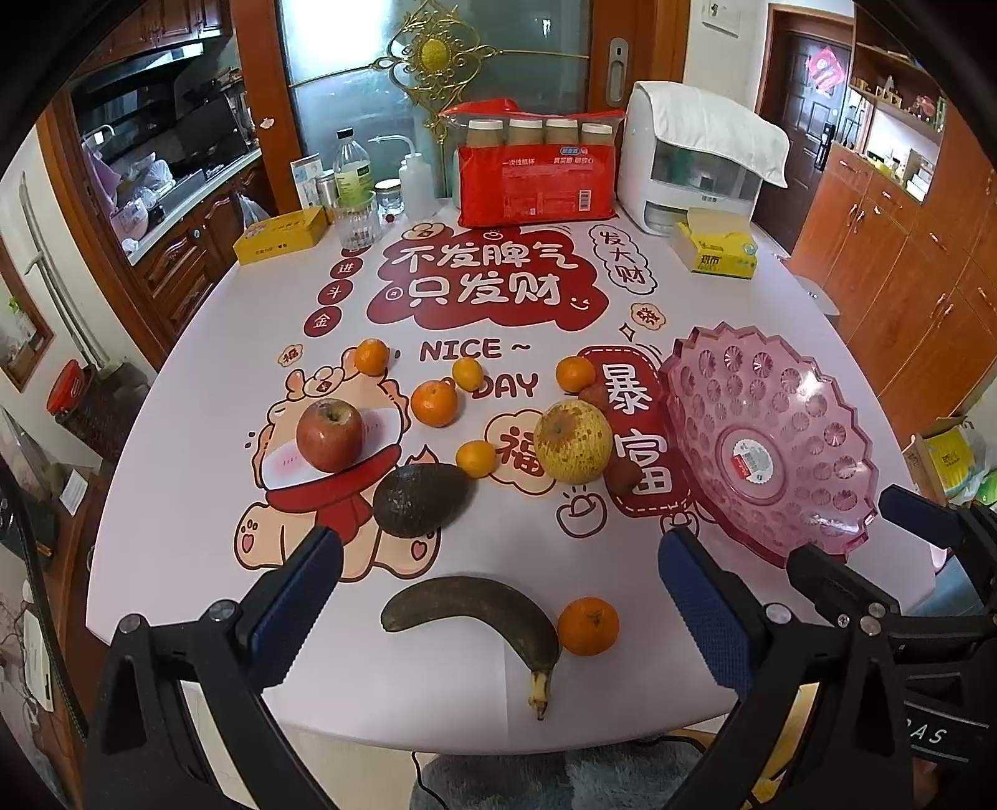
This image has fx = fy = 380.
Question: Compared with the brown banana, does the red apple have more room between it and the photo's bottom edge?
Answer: Yes.

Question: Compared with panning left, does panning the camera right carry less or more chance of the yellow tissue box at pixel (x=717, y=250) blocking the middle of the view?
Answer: More.

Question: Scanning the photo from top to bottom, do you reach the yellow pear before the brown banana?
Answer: Yes.

